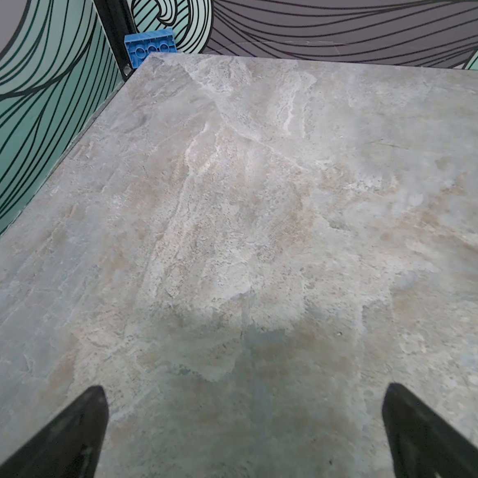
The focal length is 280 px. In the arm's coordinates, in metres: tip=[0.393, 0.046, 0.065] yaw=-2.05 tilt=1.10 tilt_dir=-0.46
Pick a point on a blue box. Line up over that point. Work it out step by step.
Blue box: at (144, 43)
Where the gripper would land: (252, 411)
Gap right in the image ≈ -0.140 m
Gap up in the image ≈ 0.411 m
Image right, in the arm's axes = (cos(yaw), sin(yaw)) = (cos(-2.05), sin(-2.05)) = (-0.461, -0.887)
Image up, in the arm's axes = (-sin(yaw), cos(yaw)) = (0.887, -0.461)
Move = gap right * image right + gap up * image up = -0.140 * (-0.461, -0.887) + 0.411 * (0.887, -0.461) = (0.429, -0.065) m
Target = tip + move = (0.393, 0.046) + (0.429, -0.065) = (0.822, -0.019) m
Distance to move = sqrt(0.429^2 + (-0.065)^2) = 0.434 m
Lined up before moving (within 0.02 m)? 0.434 >= 0.02, so no
